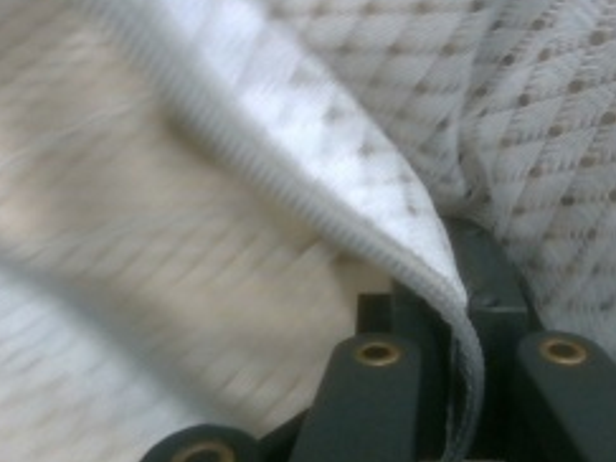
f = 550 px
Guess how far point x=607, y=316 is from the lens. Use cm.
It's about 9 cm away.

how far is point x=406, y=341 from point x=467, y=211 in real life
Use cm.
That's roughly 5 cm.

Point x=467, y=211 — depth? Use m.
It's roughly 0.11 m from the lens.

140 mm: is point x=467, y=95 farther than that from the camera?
No

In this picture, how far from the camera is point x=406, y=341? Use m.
0.07 m.

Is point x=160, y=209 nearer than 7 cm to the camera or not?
No

